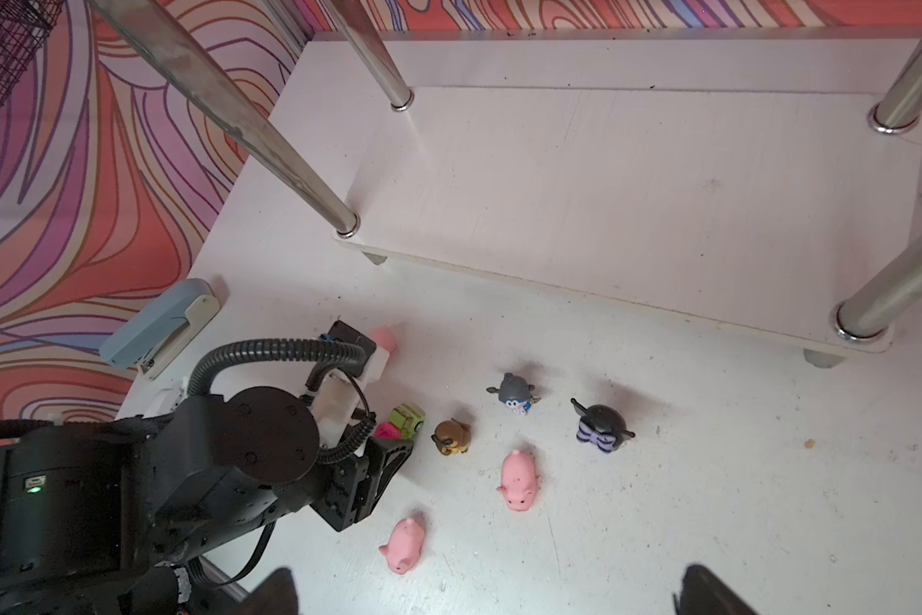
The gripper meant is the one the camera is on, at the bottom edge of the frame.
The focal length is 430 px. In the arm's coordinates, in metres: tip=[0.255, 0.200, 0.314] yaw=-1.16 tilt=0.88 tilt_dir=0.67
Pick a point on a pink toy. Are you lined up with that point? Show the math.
Pink toy: at (516, 487)
Going straight down, the gripper lands at: (592, 546)
Offset right in the picture ≈ -0.060 m
Offset up in the picture ≈ 0.045 m
Picture right, in the arm's axes = (cos(yaw), sin(yaw)) = (cos(-1.16), sin(-1.16)) = (0.399, -0.917)
Picture up, in the arm's axes = (-sin(yaw), cos(yaw)) = (0.917, 0.399)
Move = offset right × picture right + offset up × picture up = -0.060 × (0.399, -0.917) + 0.045 × (0.917, 0.399) = (0.017, 0.073) m
Target = tip + move = (0.255, 0.200) + (0.017, 0.073) = (0.272, 0.273) m
Distance to move = √(0.017² + 0.073²) = 0.075 m
Lined up (within 0.02 m)? 0.075 ≥ 0.02, so no
